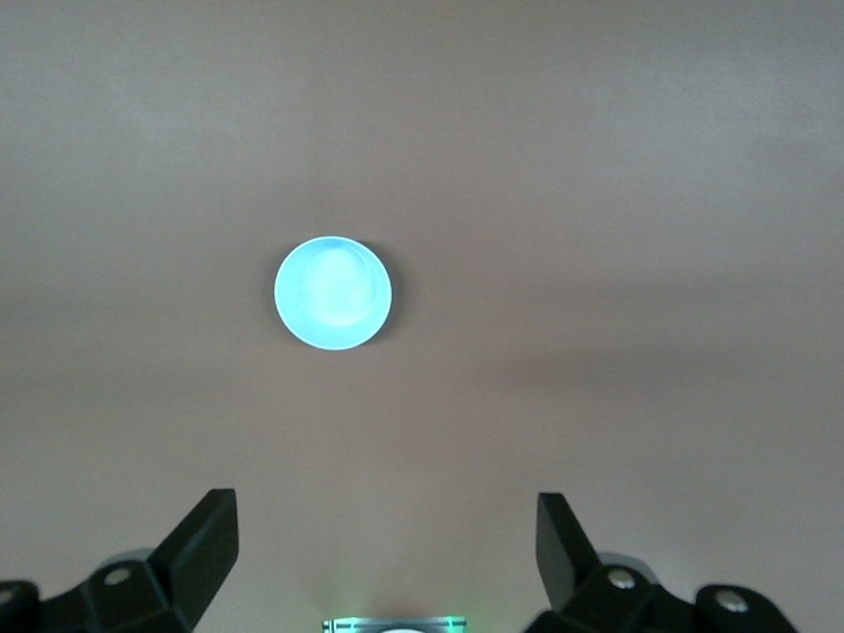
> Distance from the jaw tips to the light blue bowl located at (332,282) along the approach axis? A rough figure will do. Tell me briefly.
Around 16 in to go.
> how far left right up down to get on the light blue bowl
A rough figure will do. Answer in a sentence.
The offset is 3 in to the left and 2 in up.
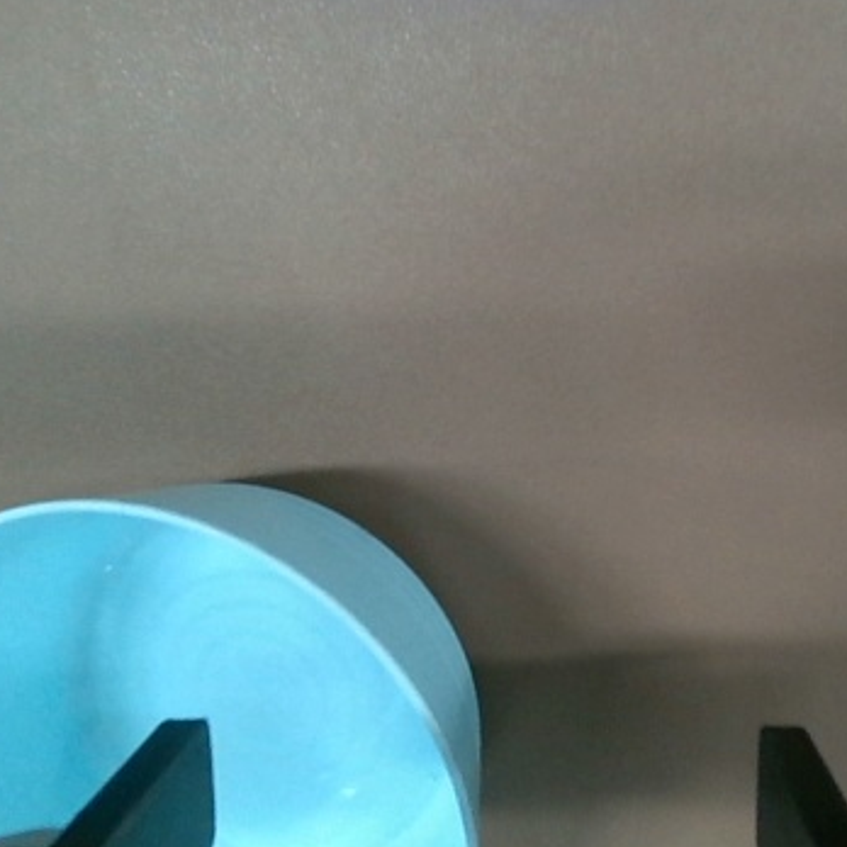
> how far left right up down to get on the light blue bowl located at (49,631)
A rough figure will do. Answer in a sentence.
The offset is 4 in to the left and 0 in up.
